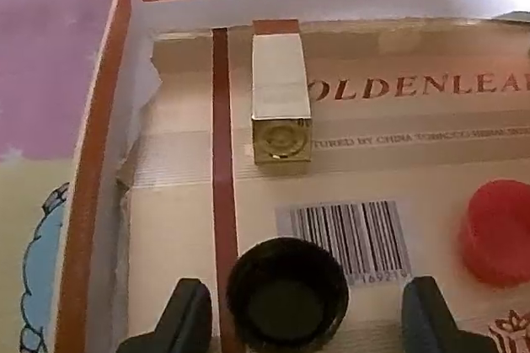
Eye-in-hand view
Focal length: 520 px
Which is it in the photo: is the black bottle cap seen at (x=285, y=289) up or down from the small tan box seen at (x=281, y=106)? down
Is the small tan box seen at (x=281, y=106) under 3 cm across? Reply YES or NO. YES
